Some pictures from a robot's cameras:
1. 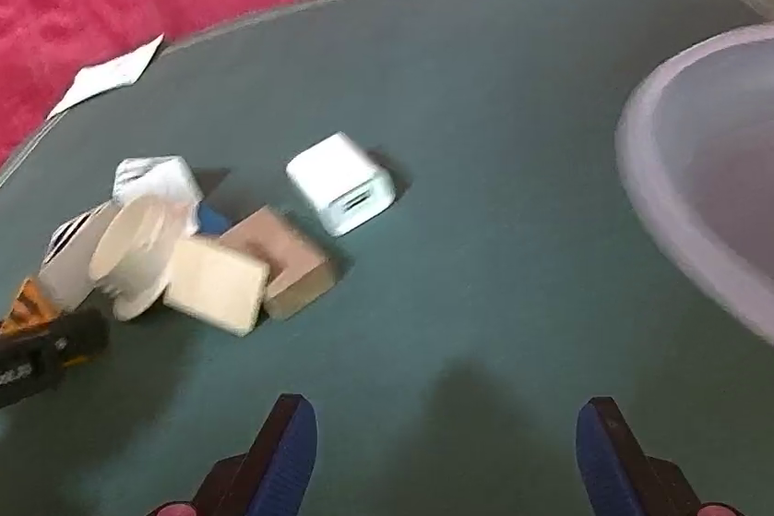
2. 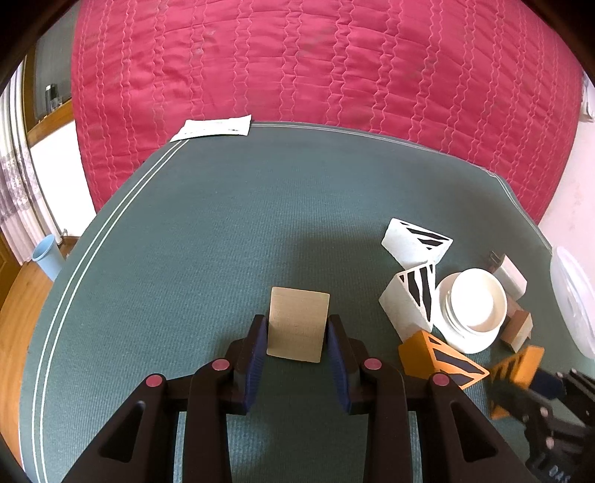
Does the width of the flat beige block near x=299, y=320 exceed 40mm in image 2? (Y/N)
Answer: N
